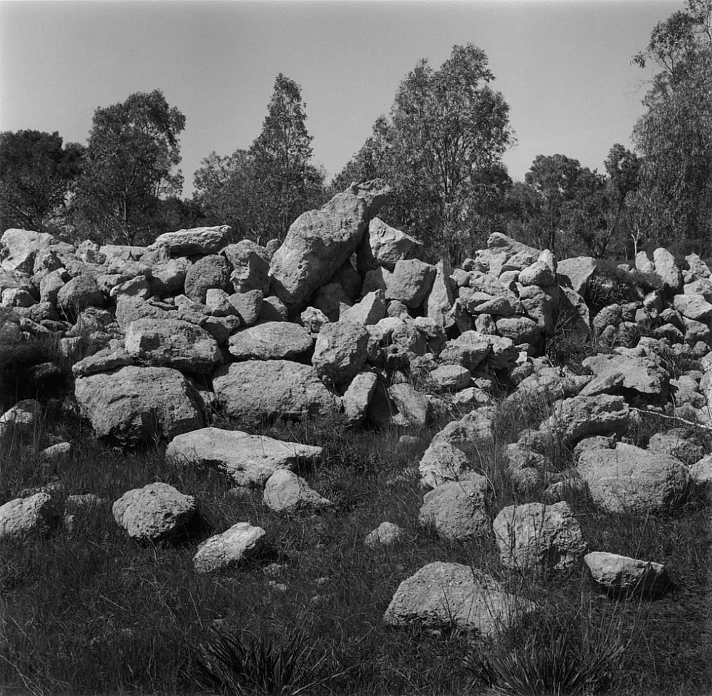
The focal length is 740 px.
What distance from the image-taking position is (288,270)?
10.7 metres

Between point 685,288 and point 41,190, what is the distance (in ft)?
86.1

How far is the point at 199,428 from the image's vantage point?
809 cm

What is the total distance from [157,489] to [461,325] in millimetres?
6343

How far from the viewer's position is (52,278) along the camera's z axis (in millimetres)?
10484

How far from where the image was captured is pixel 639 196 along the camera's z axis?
25.1m

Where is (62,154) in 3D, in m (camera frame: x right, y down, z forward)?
(-12.81, -8.43, 32.06)

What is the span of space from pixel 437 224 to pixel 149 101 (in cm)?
1118

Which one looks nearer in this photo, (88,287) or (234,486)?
(234,486)

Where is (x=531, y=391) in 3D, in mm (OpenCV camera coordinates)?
(2107, 527, 8828)

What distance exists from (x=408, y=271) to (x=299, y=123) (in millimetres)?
14490

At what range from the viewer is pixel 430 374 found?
9.60 meters

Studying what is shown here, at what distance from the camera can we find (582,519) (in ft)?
19.2

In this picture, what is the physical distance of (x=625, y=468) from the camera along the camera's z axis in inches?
239

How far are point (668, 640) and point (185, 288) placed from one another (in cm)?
793

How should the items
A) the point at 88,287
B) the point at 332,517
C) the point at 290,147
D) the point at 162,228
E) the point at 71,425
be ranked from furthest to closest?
the point at 162,228, the point at 290,147, the point at 88,287, the point at 71,425, the point at 332,517

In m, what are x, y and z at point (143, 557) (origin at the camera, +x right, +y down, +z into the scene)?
(-1.56, 1.54, 5.40)

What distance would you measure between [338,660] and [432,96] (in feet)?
79.0

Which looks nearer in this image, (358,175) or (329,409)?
(329,409)

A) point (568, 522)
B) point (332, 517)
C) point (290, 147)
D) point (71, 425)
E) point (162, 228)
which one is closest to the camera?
point (568, 522)

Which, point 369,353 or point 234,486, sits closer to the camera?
point 234,486

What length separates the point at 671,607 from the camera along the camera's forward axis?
4.62 m

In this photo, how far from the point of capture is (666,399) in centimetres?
923
